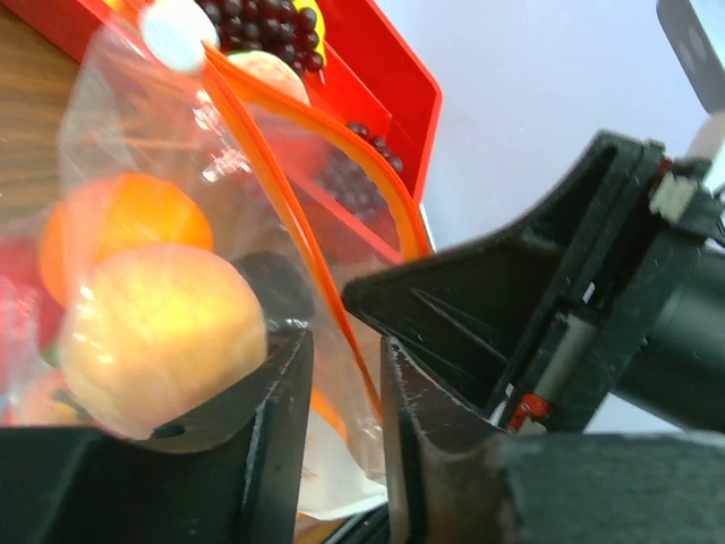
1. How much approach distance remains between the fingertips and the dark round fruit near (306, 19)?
Around 389 mm forward.
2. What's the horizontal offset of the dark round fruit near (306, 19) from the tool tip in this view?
Looks like 51 mm left.
